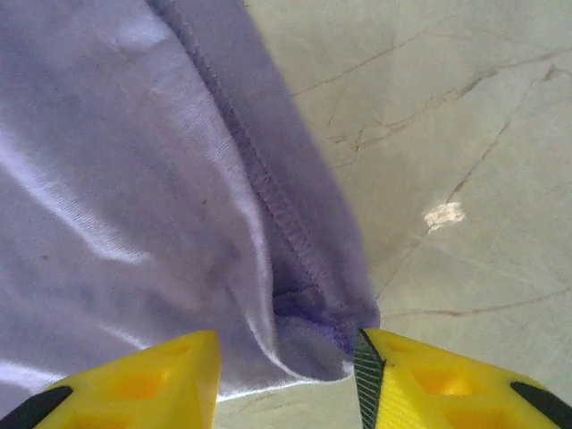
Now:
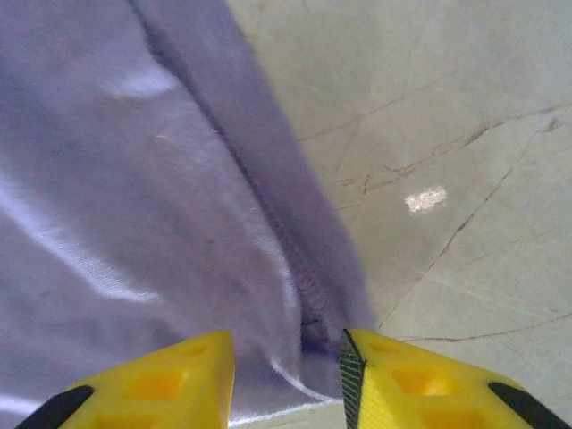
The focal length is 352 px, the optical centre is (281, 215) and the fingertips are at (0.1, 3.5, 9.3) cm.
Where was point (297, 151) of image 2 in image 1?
[287, 107]
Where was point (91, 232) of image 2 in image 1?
[87, 187]
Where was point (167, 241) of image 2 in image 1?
[161, 200]
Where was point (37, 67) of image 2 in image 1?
[39, 19]
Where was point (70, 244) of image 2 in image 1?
[66, 199]
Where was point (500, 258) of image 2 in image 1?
[501, 221]
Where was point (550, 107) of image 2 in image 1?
[546, 55]
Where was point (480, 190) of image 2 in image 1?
[476, 146]
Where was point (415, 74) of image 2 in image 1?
[405, 23]
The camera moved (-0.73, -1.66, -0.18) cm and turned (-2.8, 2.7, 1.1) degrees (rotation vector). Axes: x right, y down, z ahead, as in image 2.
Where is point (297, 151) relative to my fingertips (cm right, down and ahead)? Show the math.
Match in image 1: (287, 107)
Lens distortion: small
Without the rotation = (287, 107) rotated by (2.8, -2.7, -1.1) degrees = (268, 88)
Parallax in y = 88 - 151 = -63 px
Pixels from centre = 88 - 215 = -127 px
Depth = (focal length × move down - pixels from centre × move ahead) / parallax = (352 × (-1.66) - (-127) × (-0.18)) / (-63) = (-584.32 - 22.86) / (-63) = -607.18 / (-63) = 9.6 cm
Right of the camera = (x - centre x) × depth / focal length = (297 - 281) × 9.6 / 352 = 0.4 cm
Down from the camera = (y - centre y) × depth / focal length = (151 - 215) × 9.6 / 352 = -1.7 cm
Offset = (right, down, depth) - fingertips = (0.4, -1.7, 9.6) - (0.1, 3.5, 9.3) = (0.3, -5.2, 0.3) cm
Is that point where the fingertips would close? no
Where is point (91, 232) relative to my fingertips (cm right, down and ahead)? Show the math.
Match in image 1: (87, 187)
Lens distortion: small
Without the rotation = (87, 187) rotated by (2.8, -2.7, -1.1) degrees = (63, 173)
Parallax in y = 173 - 232 = -59 px
Pixels from centre = 173 - 215 = -42 px
Depth = (focal length × move down - pixels from centre × move ahead) / parallax = (352 × (-1.66) - (-42) × (-0.18)) / (-59) = (-584.32 - 7.56) / (-59) = -591.88 / (-59) = 10.0 cm
Right of the camera = (x - centre x) × depth / focal length = (91 - 281) × 10.0 / 352 = -5.4 cm
Down from the camera = (y - centre y) × depth / focal length = (232 - 215) × 10.0 / 352 = 0.5 cm
Offset = (right, down, depth) - fingertips = (-5.4, 0.5, 10.0) - (0.1, 3.5, 9.3) = (-5.5, -3.0, 0.7) cm
Is that point where the fingertips would close? no
